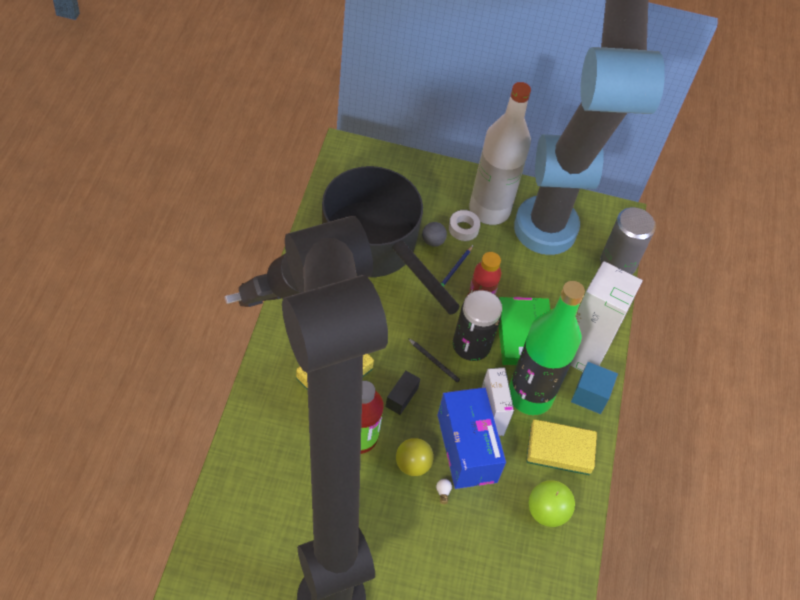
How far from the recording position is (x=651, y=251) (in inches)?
119.42

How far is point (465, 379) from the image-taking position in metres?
1.718

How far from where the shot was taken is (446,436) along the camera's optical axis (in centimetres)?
162.8

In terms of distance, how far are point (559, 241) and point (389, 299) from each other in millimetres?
318

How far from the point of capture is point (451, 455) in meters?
1.608

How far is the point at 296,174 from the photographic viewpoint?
3065 mm

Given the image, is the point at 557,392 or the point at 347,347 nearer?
the point at 347,347

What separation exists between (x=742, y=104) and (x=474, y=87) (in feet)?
5.653

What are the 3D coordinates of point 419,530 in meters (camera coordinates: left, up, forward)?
(-0.029, -0.341, 1.567)

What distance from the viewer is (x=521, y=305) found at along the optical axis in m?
1.779

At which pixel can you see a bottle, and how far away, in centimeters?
(547, 354), 154.2 centimeters

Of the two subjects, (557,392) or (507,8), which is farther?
(507,8)

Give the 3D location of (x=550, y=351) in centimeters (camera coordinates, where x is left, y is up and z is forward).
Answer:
(-21.8, -7.5, 153.7)

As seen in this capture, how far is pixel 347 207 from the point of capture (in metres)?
1.886

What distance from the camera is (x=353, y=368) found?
3.327 feet

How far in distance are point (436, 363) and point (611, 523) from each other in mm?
1044

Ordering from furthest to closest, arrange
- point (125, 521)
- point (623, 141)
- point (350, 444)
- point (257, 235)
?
point (257, 235) → point (125, 521) → point (623, 141) → point (350, 444)

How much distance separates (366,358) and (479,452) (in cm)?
24.7
